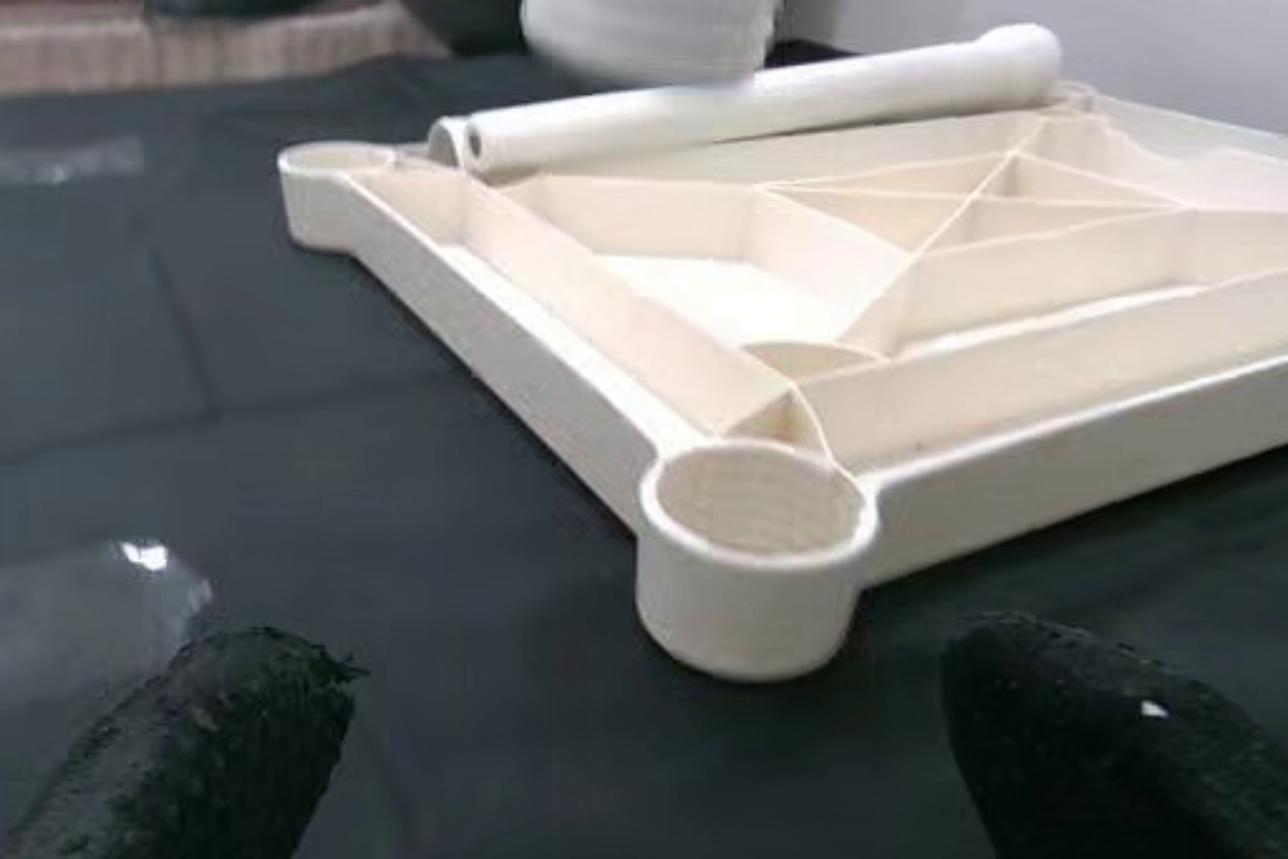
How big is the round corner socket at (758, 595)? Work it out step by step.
Actual size ~ 5.8 cm
Edges: (758, 442), (758, 681)
Apparent size = 681 - 442 = 239 px
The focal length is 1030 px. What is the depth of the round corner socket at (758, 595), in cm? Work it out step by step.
Distance = focal length * actual size / apparent size = 1030 * 5.8 / 239 = 25.0 cm
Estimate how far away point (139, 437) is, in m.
0.344
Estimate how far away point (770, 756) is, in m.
0.231
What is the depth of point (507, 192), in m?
0.446
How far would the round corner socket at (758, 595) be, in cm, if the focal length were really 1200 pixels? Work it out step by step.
Distance = focal length * actual size / apparent size = 1200 * 5.8 / 239 = 29.1 cm
